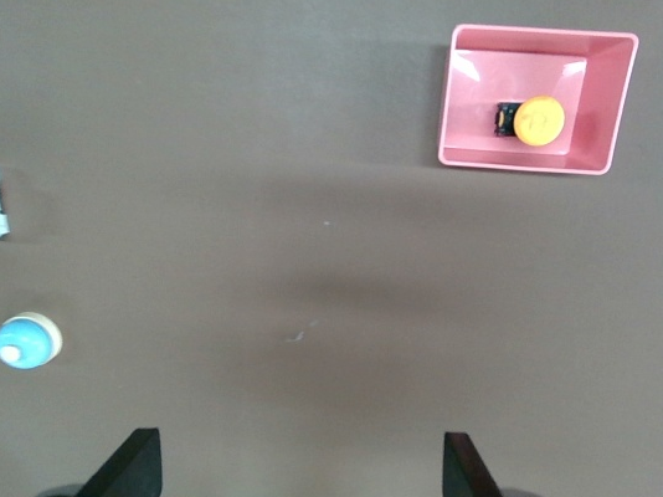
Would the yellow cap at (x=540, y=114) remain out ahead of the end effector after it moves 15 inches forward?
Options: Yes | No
No
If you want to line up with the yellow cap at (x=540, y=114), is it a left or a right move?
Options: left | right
right
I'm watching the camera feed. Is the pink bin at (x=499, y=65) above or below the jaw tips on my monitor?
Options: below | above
above
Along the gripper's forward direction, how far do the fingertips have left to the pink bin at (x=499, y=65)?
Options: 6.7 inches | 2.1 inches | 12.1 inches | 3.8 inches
12.1 inches
